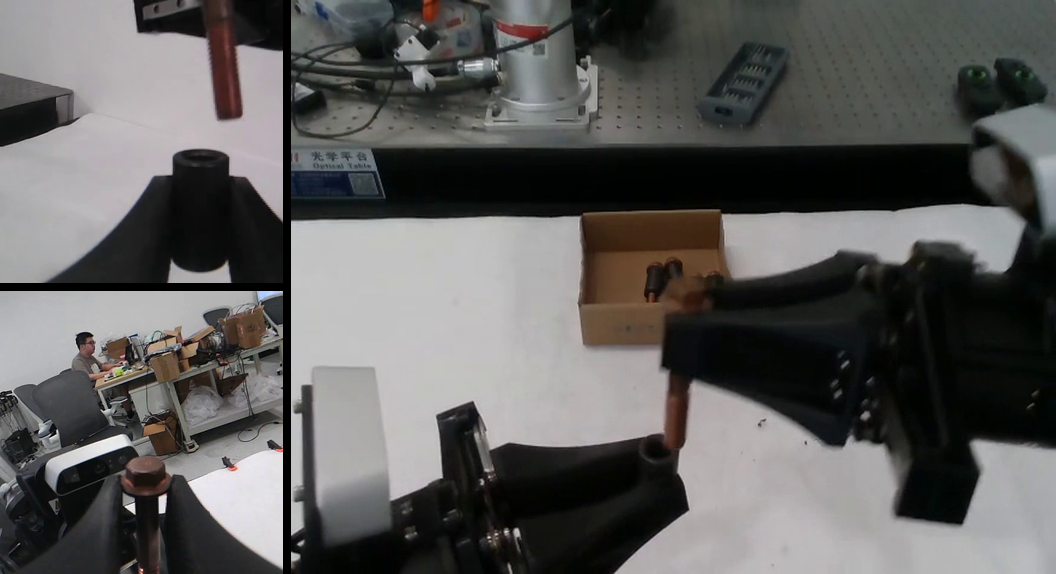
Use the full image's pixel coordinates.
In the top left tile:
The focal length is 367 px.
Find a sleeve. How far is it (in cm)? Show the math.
Position in the image: (200, 211)
Edges: (200, 149), (200, 272)
Size in the image = 272 - 149 = 123 px
Actual size ≈ 3.6 cm
Depth = focal length * actual size / size in the image = 367 * 3.6 / 123 = 10.7 cm
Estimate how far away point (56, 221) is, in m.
0.507
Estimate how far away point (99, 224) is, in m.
0.512
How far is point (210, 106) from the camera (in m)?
0.812
